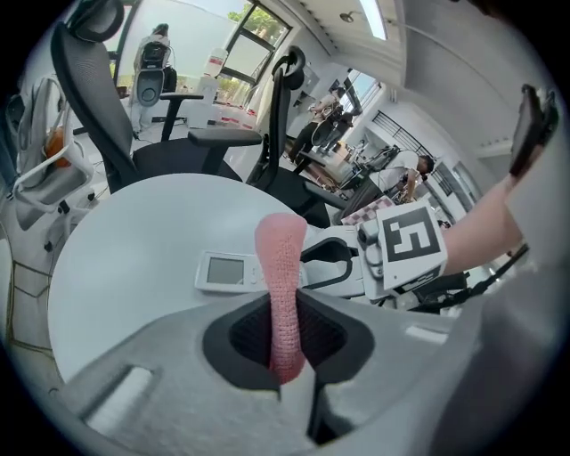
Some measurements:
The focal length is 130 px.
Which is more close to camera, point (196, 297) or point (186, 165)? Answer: Point (196, 297).
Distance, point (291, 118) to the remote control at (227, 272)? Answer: 3.723 m.
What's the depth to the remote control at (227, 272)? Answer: 0.165 m.
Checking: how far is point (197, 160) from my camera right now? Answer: 0.590 m.
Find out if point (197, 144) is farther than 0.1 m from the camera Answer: Yes.
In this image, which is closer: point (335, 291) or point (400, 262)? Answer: Point (400, 262).
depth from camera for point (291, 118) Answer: 2.776 m.
